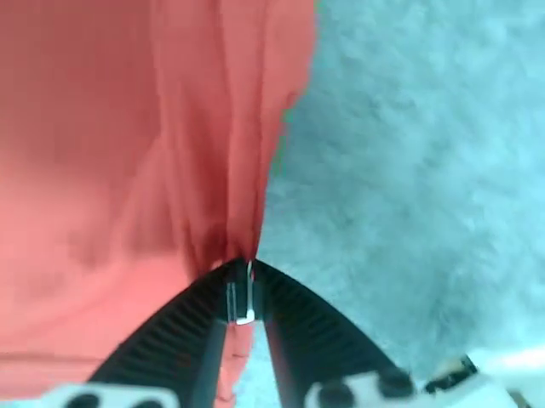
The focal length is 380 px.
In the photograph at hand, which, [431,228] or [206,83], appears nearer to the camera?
[206,83]

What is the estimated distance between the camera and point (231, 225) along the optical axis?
0.131 meters

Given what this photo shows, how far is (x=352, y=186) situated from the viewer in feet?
0.457

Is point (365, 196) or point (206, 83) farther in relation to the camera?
point (365, 196)

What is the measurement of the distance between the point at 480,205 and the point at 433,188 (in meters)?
0.024

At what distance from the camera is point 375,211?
0.482 feet

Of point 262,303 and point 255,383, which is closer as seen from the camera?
point 262,303

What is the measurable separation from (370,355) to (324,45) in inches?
3.32

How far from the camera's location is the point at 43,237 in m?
0.121

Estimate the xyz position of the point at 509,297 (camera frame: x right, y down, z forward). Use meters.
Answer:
(0.111, 0.044, 0.180)

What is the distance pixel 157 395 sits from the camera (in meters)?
0.074

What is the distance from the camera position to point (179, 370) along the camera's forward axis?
3.28 inches

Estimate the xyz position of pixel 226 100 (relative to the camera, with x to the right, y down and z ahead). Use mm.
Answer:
(-13, -30, 110)

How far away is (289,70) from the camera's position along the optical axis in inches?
4.29

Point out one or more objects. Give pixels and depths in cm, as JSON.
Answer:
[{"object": "red shirt", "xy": [129, 153], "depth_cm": 11.3}]

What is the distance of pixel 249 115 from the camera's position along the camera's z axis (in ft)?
0.371

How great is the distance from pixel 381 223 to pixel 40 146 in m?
0.119

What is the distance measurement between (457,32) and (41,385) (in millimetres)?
194
